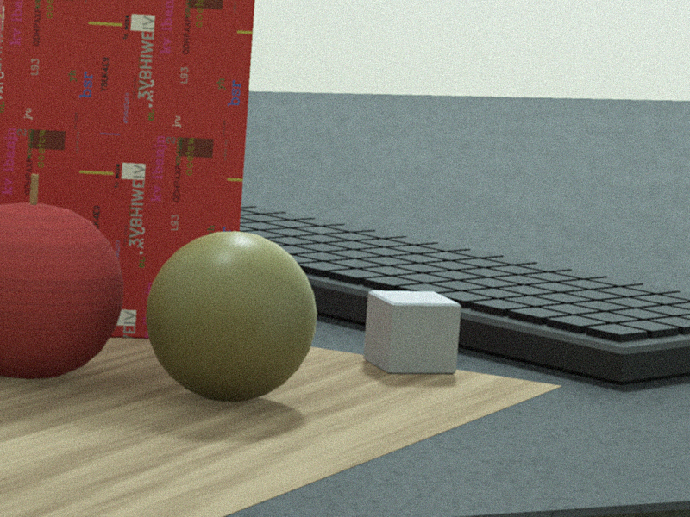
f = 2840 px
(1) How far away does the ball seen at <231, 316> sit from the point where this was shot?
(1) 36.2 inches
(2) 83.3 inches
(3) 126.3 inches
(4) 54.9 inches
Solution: (1)
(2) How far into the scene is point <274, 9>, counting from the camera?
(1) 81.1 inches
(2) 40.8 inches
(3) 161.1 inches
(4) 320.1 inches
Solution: (3)
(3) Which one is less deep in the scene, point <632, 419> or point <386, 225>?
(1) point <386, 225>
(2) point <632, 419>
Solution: (2)
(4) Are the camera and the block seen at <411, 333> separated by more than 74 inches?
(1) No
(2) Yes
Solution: (1)
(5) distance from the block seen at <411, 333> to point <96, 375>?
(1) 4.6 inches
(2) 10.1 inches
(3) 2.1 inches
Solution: (1)
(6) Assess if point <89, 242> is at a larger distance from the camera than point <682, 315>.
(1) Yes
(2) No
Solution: (2)
